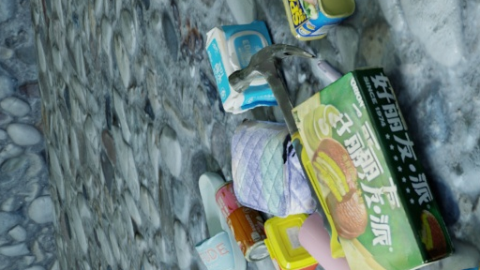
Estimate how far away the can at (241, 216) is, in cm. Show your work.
Edge pixels: (220, 186), (267, 257)
Actual span ≈ 14.8 cm
Apparent span = √((267 − 220)² + (257 − 186)²) = 85 px
Focal length ≈ 860 px
Depth = focal length × actual span ÷ apparent span = 860 × 14.8 ÷ 85 = 149.7 cm
